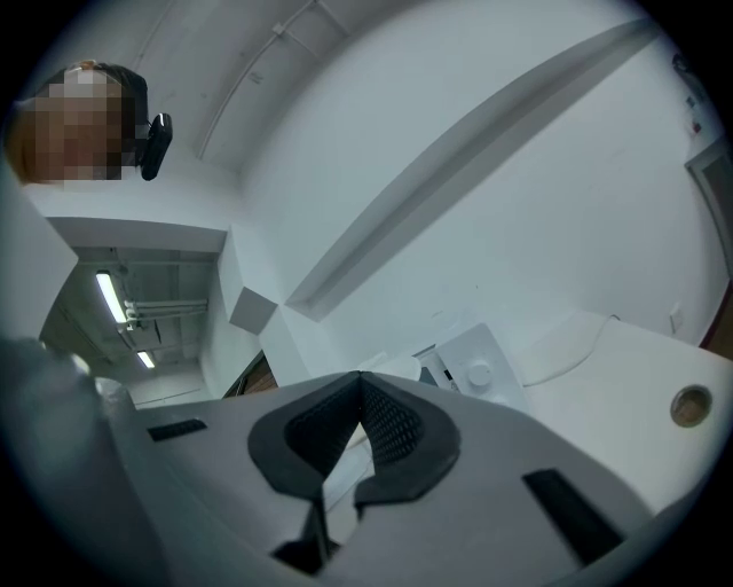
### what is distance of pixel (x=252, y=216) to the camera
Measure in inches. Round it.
Maybe 44 in.

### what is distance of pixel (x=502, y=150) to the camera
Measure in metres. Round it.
Its depth is about 0.45 m.

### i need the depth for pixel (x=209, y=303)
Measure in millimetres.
2242 mm.

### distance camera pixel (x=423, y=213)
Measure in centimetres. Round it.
About 64 cm from the camera.

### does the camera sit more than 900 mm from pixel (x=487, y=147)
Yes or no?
no

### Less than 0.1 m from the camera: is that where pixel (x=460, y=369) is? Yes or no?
no

